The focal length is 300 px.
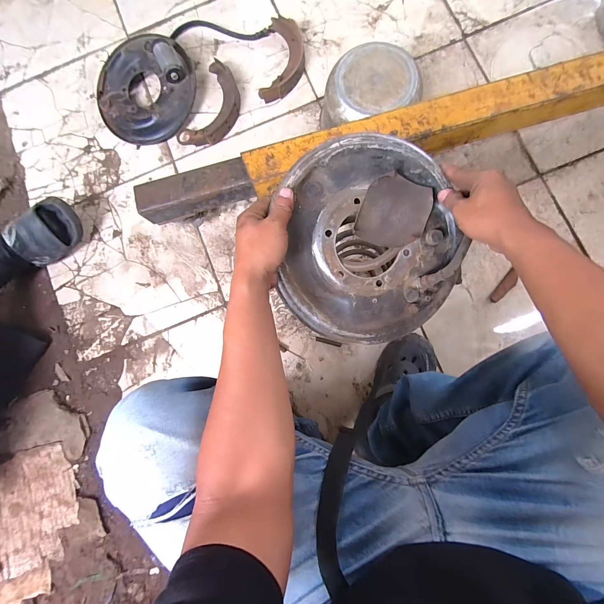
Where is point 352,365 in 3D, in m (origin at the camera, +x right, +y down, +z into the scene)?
(0.116, 0.145, 0.686)

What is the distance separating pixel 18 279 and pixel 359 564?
91.8cm

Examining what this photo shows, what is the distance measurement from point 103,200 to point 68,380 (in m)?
0.461

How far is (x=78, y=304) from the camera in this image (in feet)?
2.470

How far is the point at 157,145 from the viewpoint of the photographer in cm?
77.5

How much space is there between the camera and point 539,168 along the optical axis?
700 millimetres

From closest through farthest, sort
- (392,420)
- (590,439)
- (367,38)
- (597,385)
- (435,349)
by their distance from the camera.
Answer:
(597,385), (590,439), (392,420), (435,349), (367,38)

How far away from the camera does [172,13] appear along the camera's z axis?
0.800m

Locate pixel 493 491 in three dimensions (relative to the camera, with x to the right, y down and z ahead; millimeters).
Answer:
(204, 202, 320)

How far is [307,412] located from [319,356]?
128mm

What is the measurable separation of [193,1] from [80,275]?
780 millimetres

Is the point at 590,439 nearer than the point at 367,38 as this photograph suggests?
Yes

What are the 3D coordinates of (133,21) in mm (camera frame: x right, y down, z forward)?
(-454, -755, 808)

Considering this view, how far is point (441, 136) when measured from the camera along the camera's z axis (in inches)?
22.48

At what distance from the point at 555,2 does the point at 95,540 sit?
1640mm

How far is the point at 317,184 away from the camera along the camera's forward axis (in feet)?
1.307

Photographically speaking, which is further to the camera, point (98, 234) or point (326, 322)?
point (98, 234)

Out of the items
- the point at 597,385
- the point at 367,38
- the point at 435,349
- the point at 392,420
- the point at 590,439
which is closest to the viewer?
the point at 597,385

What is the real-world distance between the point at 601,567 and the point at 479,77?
0.932 metres

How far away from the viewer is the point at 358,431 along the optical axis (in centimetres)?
60.8

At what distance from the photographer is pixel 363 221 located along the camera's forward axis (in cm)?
39.7

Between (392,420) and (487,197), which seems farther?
(392,420)

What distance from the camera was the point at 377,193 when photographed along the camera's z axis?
0.396 metres
